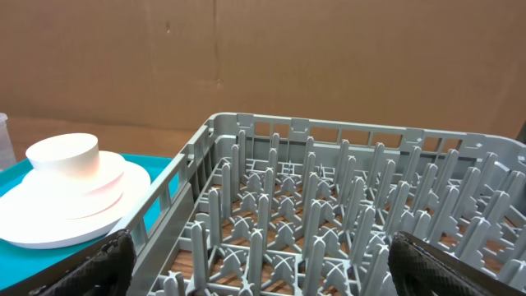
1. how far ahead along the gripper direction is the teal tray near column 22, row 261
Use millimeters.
About 138 millimeters
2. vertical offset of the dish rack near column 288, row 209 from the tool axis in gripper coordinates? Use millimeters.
157 millimeters down
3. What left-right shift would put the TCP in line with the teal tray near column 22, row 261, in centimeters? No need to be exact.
26 centimeters to the left
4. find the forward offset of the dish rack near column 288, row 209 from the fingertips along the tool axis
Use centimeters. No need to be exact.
About 22 centimeters
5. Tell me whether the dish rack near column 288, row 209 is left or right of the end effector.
Right
